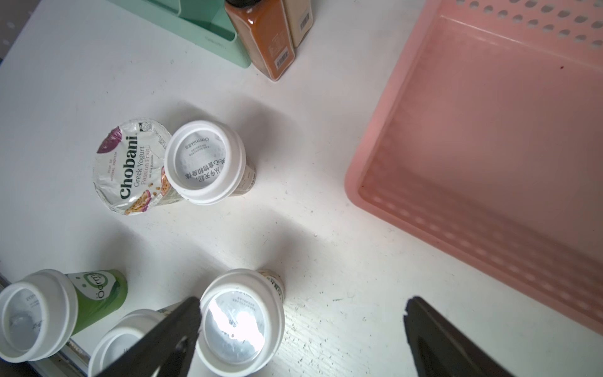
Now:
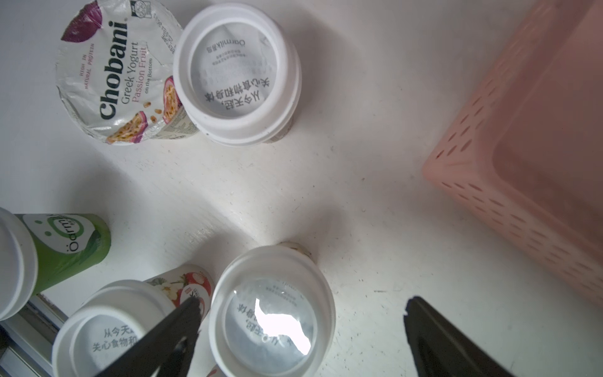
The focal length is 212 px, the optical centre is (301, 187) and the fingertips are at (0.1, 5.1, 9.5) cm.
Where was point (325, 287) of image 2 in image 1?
[272, 293]
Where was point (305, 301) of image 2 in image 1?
[258, 305]
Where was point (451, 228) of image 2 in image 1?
[384, 239]
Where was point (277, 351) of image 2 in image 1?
[241, 345]
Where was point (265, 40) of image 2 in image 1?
[218, 138]
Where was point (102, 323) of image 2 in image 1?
[123, 343]
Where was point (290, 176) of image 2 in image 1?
[258, 217]
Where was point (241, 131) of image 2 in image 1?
[208, 194]
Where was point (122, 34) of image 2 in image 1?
[134, 143]
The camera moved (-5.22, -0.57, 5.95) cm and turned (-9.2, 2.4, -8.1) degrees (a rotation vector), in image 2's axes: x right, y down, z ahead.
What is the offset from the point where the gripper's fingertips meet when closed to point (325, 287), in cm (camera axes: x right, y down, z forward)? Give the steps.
In image 1: (272, 293)
Lens distortion: small
Corrected for the turn = (272, 293) rotated by (9.2, -2.4, 8.1) degrees = (253, 249)
Disparity in x = 253 - 325 = -72 px
Pixels from centre = 253 - 301 = -48 px
Depth = (focal length * move right - pixels from centre * move ahead) / disparity = (212 * (-5.22) - (-48) * 5.95) / (-72) = (-1106.64 - (-285.6)) / (-72) = -821.04 / (-72) = 11.4 cm
Right of the camera ≈ 1.3 cm
Down from the camera ≈ 5.1 cm
From the fingertips = (right, down, depth) - fingertips = (1.3, 5.1, 11.4) - (0.1, 5.1, 9.5) = (1.2, 0.0, 1.9) cm
Would closing now pinch that exact spot? no
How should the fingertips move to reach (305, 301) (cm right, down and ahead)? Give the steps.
In image 1: (258, 305)
Lens distortion: small
Corrected for the turn = (258, 305) rotated by (9.2, -2.4, 8.1) degrees = (239, 258)
Disparity in x = 239 - 305 = -66 px
Pixels from centre = 239 - 301 = -62 px
Depth = (focal length * move right - pixels from centre * move ahead) / disparity = (212 * (-5.22) - (-62) * 5.95) / (-66) = (-1106.64 - (-368.9)) / (-66) = -737.74 / (-66) = 11.2 cm
Right of the camera ≈ 0.2 cm
Down from the camera ≈ 5.7 cm
From the fingertips = (right, down, depth) - fingertips = (0.2, 5.7, 11.2) - (0.1, 5.1, 9.5) = (0.1, 0.6, 1.7) cm
Would closing now pinch that exact spot? maybe
